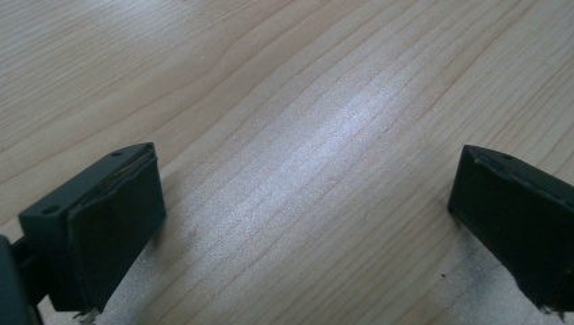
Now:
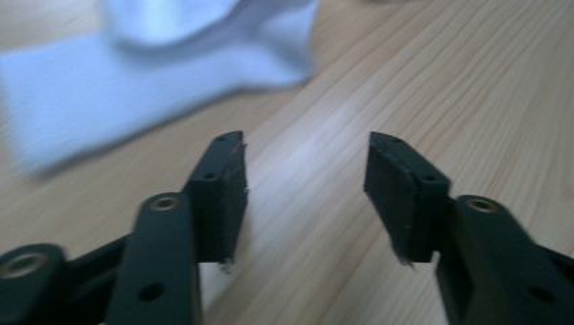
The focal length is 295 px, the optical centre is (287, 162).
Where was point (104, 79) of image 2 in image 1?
out of view
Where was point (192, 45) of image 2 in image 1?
out of view
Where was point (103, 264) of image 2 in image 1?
on the gripper
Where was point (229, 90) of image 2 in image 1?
out of view
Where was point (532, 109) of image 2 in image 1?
out of view
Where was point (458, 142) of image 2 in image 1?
out of view
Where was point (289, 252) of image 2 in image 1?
[406, 45]
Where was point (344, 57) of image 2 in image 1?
out of view
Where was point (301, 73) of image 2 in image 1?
out of view
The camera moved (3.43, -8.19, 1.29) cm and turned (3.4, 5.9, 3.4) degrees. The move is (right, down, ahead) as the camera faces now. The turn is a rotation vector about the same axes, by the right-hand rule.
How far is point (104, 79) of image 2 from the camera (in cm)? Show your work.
In image 1: out of view, so can't triangulate
Depth ≈ 14.8 cm
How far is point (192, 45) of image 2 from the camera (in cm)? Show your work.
In image 1: out of view, so can't triangulate
Depth ≈ 16.4 cm
